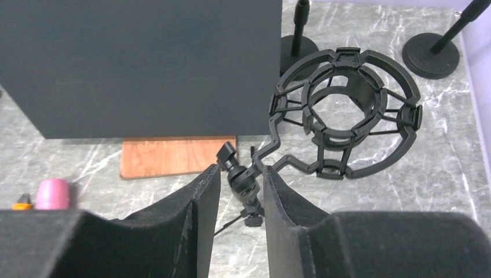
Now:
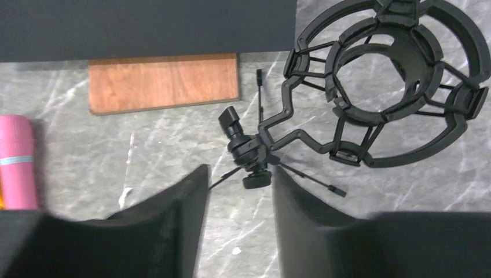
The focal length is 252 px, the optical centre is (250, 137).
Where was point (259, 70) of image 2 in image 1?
[252, 147]
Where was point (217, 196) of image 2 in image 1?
[219, 245]
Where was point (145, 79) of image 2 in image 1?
[166, 152]
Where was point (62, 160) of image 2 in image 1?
hidden
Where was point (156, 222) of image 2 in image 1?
on the gripper
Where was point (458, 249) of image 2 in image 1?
on the gripper
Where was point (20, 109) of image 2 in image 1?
[60, 174]
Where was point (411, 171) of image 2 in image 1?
hidden
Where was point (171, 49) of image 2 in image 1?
[190, 132]
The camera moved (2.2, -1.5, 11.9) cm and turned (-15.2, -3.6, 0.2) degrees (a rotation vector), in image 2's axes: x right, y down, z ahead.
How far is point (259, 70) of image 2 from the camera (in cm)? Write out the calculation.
Match in image 1: (252, 147)
Lens distortion: small
With the camera's turn undone = (252, 147) rotated by (15.2, 3.6, -0.2) degrees = (268, 79)
Parallax in x = 268 - 259 = 9 px, too small to triangulate
Depth by eye ~ 34.1 cm
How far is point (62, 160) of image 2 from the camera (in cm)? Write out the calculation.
Match in image 1: hidden, so can't triangulate
Depth by eye ~ 37.4 cm
